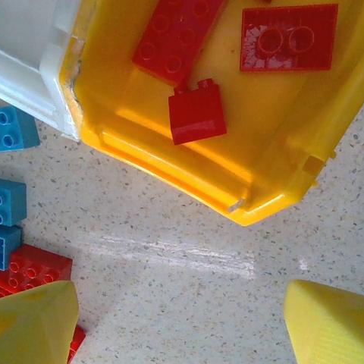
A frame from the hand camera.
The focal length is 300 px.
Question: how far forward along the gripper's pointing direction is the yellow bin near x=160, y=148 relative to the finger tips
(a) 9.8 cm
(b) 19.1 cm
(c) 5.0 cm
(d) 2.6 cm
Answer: a

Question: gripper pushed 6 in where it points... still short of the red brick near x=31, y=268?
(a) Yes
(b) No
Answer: b

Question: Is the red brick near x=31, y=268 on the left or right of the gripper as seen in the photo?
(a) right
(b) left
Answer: b

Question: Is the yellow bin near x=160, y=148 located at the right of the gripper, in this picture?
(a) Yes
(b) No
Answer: b

